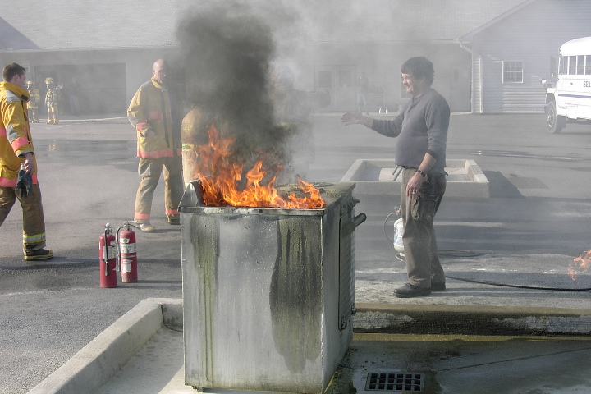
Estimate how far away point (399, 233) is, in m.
5.523
